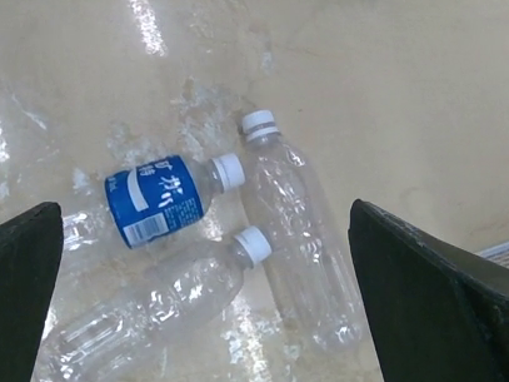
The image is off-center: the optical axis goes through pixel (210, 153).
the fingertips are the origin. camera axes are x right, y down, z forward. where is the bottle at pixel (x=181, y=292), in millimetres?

[-21, 94, 246]

